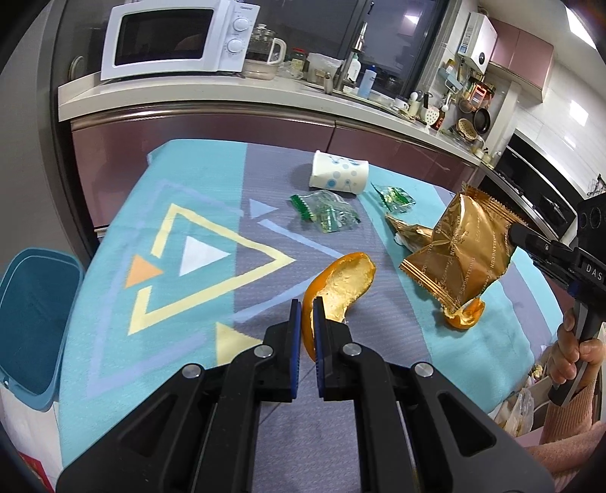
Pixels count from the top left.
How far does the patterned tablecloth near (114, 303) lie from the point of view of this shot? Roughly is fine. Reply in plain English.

It's about 126 mm away.

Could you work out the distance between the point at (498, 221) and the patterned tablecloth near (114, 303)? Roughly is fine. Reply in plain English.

That's roughly 310 mm.

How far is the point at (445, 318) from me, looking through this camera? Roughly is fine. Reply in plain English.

Maybe 209 mm.

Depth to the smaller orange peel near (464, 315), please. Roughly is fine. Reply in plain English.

The depth is 213 mm.

